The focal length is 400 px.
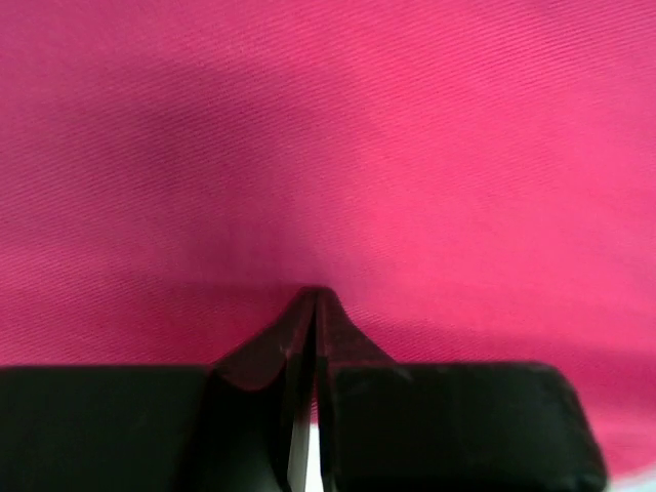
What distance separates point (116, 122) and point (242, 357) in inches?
3.25

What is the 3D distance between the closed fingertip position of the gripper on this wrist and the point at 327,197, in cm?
3.8

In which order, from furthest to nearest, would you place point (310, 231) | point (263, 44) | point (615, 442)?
point (615, 442)
point (310, 231)
point (263, 44)

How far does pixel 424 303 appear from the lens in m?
0.156

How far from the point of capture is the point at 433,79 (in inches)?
4.83

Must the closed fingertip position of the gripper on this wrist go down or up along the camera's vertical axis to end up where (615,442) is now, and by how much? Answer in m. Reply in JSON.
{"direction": "down", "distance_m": 0.075}

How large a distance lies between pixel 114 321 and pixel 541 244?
16.2 centimetres

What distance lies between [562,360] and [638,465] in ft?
0.258

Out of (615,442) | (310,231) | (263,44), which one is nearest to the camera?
(263,44)

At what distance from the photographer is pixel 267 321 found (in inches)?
5.97

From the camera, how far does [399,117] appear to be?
127 mm

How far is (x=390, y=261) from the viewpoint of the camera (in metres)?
0.147

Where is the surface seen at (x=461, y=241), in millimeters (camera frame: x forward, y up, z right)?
(147, 4, 48)

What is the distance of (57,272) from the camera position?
0.137 meters

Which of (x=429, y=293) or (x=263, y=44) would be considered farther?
(x=429, y=293)

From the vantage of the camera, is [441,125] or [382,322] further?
[382,322]

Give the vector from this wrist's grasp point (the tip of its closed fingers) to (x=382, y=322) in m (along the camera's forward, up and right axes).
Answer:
(0.008, -0.011, 0.026)

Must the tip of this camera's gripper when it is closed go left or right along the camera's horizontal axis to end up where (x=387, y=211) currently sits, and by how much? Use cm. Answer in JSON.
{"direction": "right", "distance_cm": 2.6}

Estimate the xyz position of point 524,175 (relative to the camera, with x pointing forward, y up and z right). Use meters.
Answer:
(0.138, 0.026, 0.067)

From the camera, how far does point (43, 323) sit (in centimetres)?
14.4

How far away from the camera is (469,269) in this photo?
15.1 cm

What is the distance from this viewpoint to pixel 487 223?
0.474 feet

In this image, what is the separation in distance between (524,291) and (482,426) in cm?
14.2

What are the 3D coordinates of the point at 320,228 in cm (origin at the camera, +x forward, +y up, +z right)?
(14.0, 0.8, -0.4)

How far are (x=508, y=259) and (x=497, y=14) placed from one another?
0.271 ft

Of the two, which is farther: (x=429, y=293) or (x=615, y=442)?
(x=615, y=442)

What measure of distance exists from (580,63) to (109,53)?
140 mm
